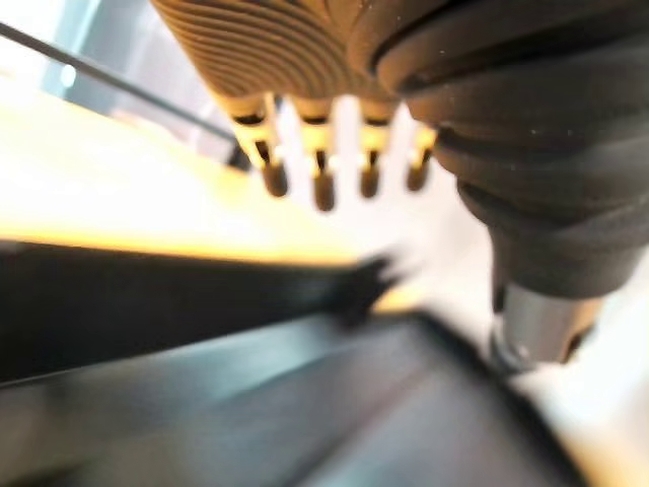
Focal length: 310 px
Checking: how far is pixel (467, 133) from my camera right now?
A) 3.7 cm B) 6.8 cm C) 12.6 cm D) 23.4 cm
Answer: B) 6.8 cm
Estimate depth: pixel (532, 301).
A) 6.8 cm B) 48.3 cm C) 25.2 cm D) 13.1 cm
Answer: D) 13.1 cm
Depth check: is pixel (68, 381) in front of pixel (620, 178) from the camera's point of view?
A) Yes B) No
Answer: B) No
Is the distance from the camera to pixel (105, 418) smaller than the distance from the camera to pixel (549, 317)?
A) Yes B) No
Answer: A) Yes
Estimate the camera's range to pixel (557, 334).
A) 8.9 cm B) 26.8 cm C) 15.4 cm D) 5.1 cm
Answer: C) 15.4 cm
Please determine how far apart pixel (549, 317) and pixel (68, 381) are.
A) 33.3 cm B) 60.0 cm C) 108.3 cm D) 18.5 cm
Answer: D) 18.5 cm
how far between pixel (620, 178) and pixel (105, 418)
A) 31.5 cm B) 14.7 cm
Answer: B) 14.7 cm
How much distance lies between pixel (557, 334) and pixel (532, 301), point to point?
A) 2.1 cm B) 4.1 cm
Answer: B) 4.1 cm
